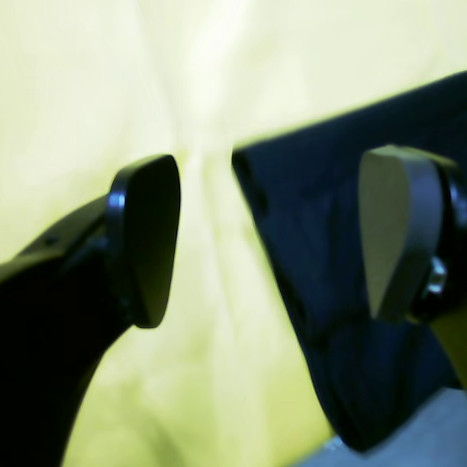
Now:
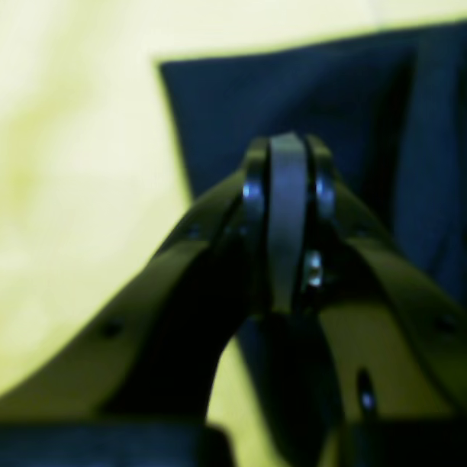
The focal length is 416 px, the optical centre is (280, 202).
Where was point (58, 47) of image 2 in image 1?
[264, 12]
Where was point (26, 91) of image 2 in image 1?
[249, 40]
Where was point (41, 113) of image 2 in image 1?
[259, 55]
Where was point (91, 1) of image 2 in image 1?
out of view
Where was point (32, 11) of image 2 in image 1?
out of view
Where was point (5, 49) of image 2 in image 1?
[234, 9]
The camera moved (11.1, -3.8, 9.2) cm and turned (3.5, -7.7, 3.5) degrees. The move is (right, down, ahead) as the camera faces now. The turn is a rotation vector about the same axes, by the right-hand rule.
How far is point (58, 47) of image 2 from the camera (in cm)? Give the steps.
In image 1: (264, 12)
Lens distortion: small
With the camera's turn undone = (264, 12) rotated by (-3.5, 7.7, -3.5) degrees = (309, 41)
Disparity in x = 309 - 58 = 251 px
Pixels from centre = 309 - 280 = 29 px
Depth = (focal length * move right - pixels from centre * move ahead) / disparity = (416 * 11.1 - 29 * 9.2) / 251 = (4617.6 - 266.8) / 251 = 4350.8 / 251 = 17.3 cm
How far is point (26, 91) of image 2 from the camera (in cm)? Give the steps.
In image 1: (249, 40)
Lens distortion: small
With the camera's turn undone = (249, 40) rotated by (-3.5, 7.7, -3.5) degrees = (296, 69)
Disparity in x = 296 - 26 = 270 px
Pixels from centre = 296 - 280 = 16 px
Depth = (focal length * move right - pixels from centre * move ahead) / disparity = (416 * 11.1 - 16 * 9.2) / 270 = (4617.6 - 147.2) / 270 = 4470.4 / 270 = 16.6 cm
